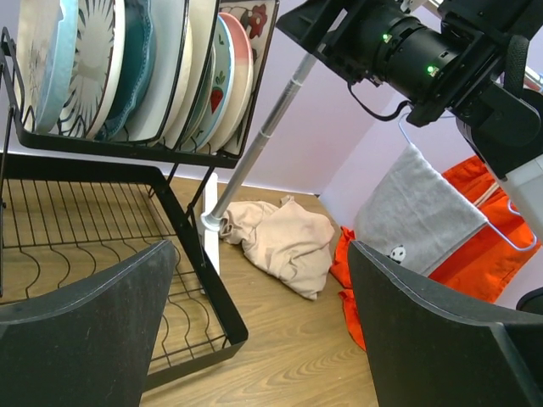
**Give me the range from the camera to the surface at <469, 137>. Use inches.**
Maybe 11.1 in.

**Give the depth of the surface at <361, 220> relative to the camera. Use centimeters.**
It's 78.7 cm away.

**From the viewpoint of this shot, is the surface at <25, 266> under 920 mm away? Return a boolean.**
true

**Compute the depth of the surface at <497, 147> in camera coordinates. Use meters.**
I'd estimate 0.273 m.

